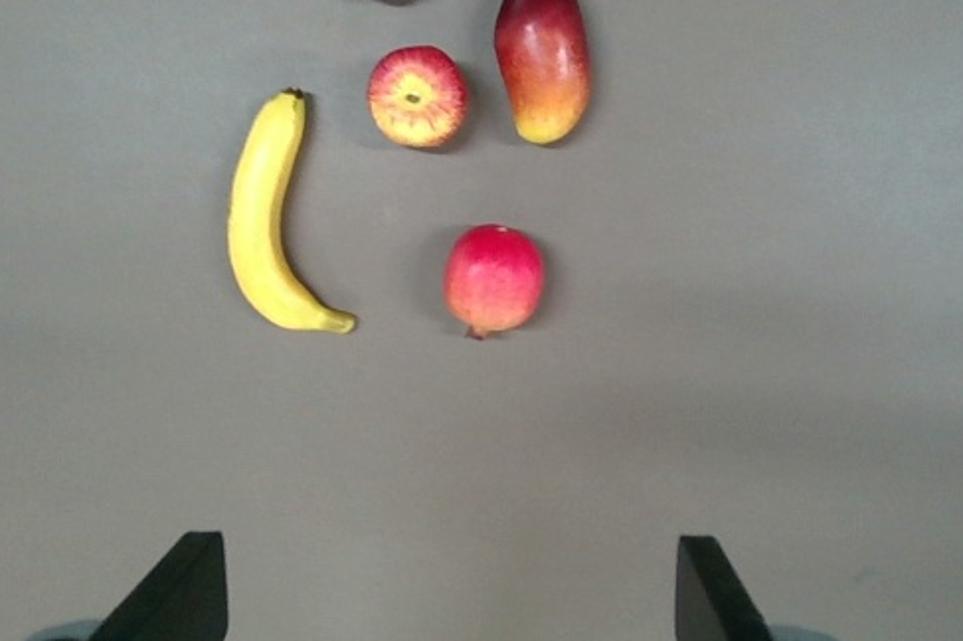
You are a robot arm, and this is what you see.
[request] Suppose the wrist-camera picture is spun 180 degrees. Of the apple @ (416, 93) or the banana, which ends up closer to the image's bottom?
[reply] the apple
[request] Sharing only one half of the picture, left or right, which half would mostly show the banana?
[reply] left
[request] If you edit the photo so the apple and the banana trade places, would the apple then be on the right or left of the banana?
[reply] left
